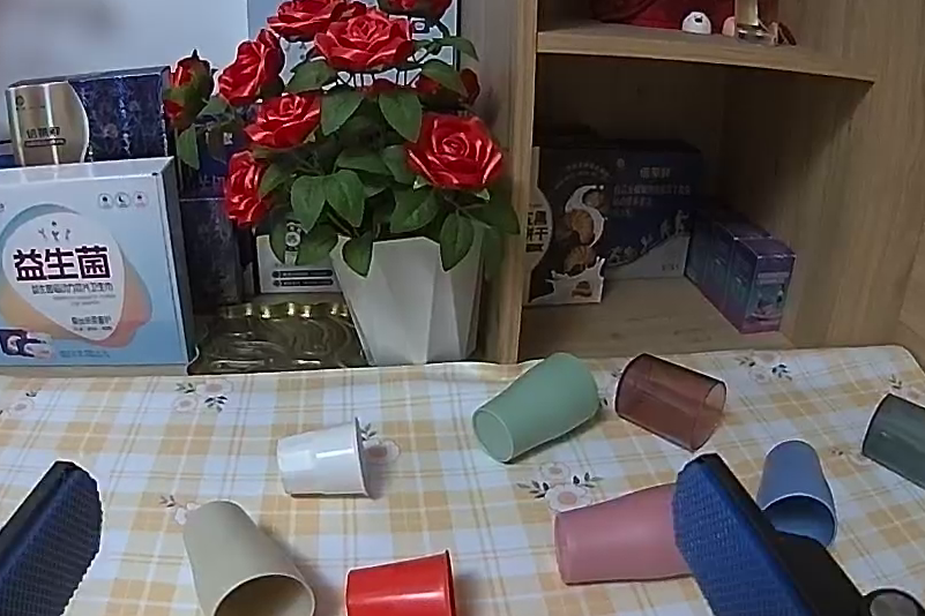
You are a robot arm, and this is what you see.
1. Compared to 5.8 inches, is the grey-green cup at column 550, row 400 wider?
Nope
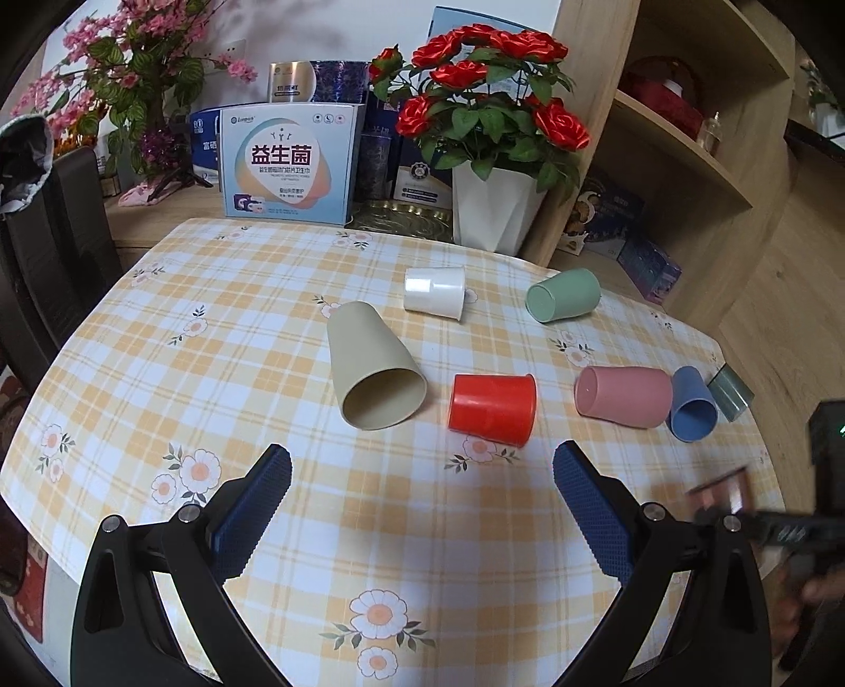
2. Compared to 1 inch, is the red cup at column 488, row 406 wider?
Yep
